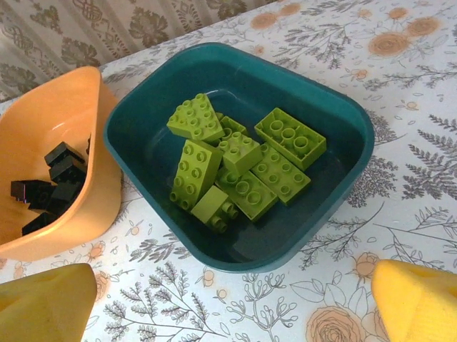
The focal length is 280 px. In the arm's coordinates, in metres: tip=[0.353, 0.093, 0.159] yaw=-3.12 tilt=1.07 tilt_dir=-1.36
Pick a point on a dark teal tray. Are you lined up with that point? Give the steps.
Dark teal tray: at (360, 132)
Going straight down, the gripper lands at: (297, 321)
Error right in the picture ≈ 0.071 m
Error up in the picture ≈ 0.113 m
Picture right, in the arm's axes = (cos(yaw), sin(yaw)) = (cos(-3.12), sin(-3.12)) = (-1.000, -0.022)
Picture up, in the arm's axes = (-sin(yaw), cos(yaw)) = (0.022, -1.000)
Move = error right * picture right + error up * picture up = 0.071 * (-1.000, -0.022) + 0.113 * (0.022, -1.000) = (-0.069, -0.115) m
Goal = tip + move = (0.353, 0.093) + (-0.069, -0.115) = (0.284, -0.022) m
Length of the move = sqrt((-0.069)^2 + (-0.115)^2) = 0.134 m
Lined up (within 0.02 m)? 0.134 >= 0.02, so no
